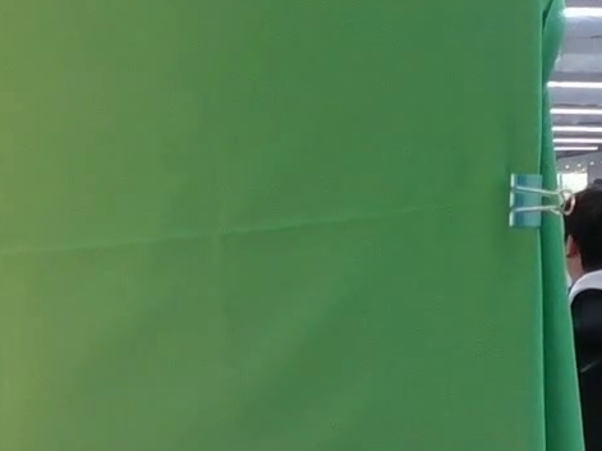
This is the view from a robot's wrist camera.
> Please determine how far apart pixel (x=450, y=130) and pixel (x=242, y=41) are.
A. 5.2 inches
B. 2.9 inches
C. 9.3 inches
A.
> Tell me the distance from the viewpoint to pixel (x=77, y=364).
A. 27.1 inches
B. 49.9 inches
A.
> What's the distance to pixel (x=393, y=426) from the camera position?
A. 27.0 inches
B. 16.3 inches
A.
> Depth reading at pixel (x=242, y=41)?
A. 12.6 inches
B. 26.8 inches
B.
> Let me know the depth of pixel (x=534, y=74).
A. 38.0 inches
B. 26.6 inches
B.
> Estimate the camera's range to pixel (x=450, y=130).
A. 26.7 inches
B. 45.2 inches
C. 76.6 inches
A.
